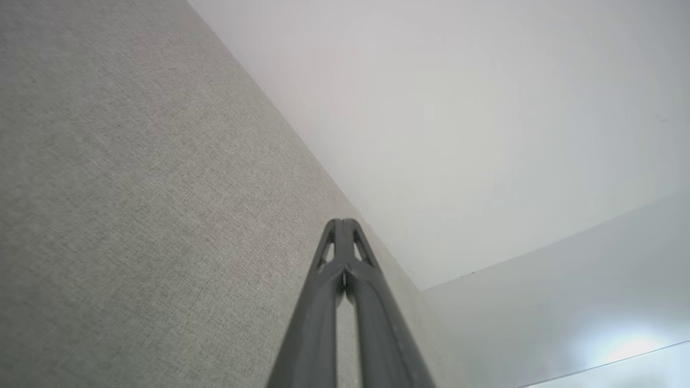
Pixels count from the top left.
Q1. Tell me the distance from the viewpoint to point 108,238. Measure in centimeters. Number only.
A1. 15.3

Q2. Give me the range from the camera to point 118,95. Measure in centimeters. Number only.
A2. 20.3

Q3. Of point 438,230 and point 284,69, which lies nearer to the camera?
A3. point 284,69

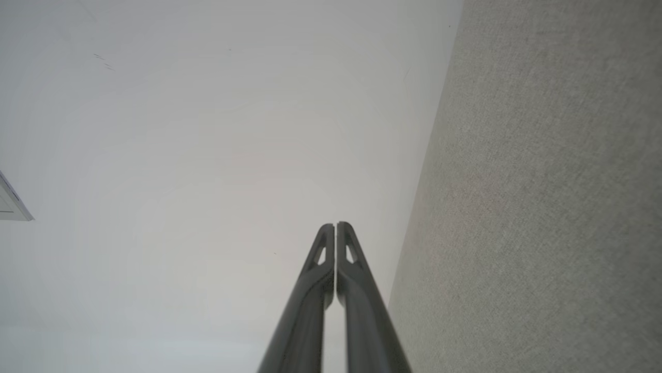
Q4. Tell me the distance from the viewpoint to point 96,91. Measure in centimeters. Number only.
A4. 31.8

